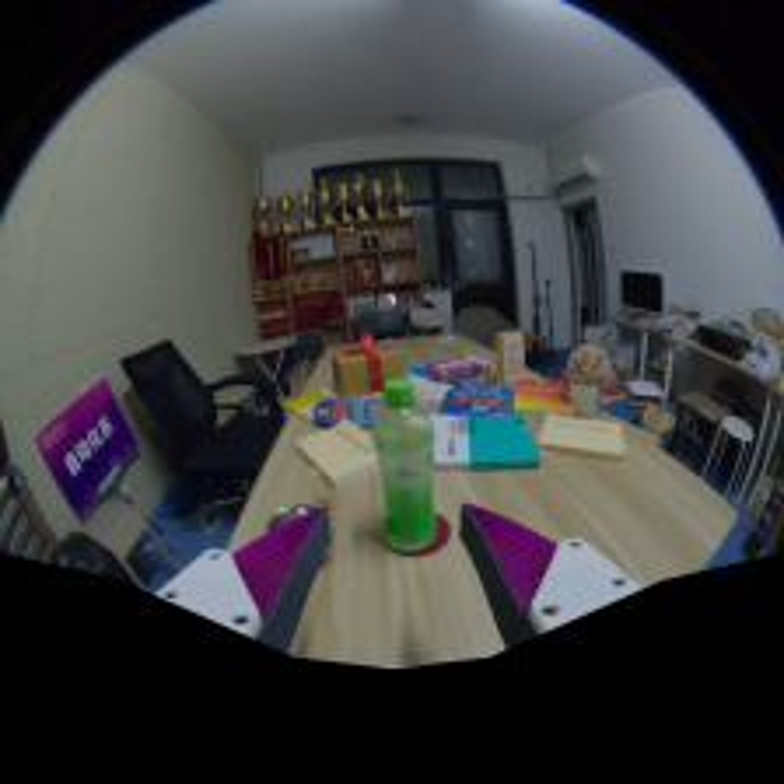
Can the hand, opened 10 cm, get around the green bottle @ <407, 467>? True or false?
true

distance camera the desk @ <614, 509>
32.8 cm

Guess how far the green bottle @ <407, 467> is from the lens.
29.0 cm

